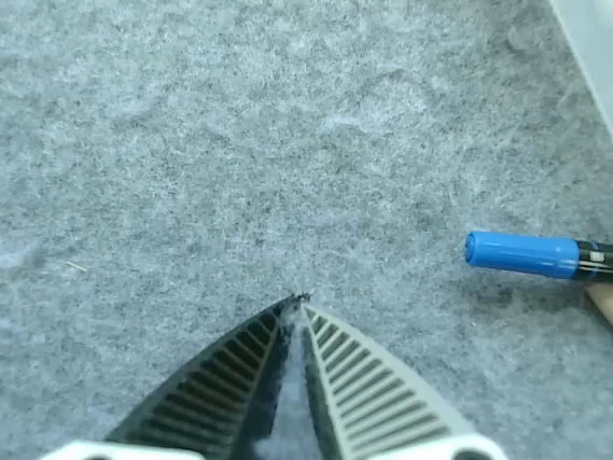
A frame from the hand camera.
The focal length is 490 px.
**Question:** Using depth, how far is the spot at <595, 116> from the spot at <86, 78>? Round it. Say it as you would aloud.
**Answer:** fifteen centimetres

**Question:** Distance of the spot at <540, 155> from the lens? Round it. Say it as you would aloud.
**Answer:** fourteen centimetres

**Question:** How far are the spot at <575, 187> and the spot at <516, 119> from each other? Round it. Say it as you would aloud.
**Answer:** three centimetres

